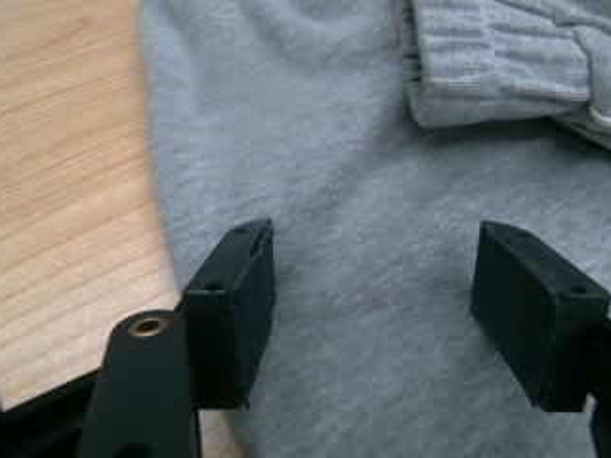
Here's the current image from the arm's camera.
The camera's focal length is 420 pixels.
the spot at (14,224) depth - 0.127 m
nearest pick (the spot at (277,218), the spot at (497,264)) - the spot at (497,264)
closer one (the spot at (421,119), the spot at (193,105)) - the spot at (421,119)
